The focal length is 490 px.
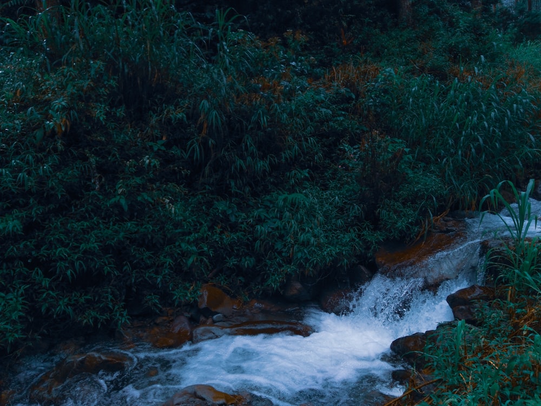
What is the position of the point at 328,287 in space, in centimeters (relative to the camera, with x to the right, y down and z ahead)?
(64, 93, 543)

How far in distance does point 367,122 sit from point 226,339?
148 inches

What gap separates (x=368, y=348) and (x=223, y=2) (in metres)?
6.83

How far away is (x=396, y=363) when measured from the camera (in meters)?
4.20

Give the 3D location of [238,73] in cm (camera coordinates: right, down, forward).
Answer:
(-41, -167, 632)

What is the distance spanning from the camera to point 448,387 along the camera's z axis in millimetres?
3191

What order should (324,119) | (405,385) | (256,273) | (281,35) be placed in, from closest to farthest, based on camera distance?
(405,385)
(256,273)
(324,119)
(281,35)

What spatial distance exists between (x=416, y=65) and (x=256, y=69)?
127 inches

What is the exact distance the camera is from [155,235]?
4.90 m

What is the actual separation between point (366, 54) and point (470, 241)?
16.2 ft

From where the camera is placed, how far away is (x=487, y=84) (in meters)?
7.26

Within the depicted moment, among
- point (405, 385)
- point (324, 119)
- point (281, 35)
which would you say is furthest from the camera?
point (281, 35)

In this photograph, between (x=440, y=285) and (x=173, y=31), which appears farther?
(x=173, y=31)

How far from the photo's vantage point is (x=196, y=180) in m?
5.70

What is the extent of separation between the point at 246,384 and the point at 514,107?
4.84 metres

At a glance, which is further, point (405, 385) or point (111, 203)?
point (111, 203)

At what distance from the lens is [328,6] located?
940 centimetres

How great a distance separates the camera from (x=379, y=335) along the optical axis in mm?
4777

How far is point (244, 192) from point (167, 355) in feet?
6.79

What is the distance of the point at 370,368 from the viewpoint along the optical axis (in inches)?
164

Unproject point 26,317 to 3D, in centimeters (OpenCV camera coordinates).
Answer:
(-210, 98, 422)

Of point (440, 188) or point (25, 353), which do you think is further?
point (440, 188)

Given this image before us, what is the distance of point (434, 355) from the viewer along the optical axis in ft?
11.7
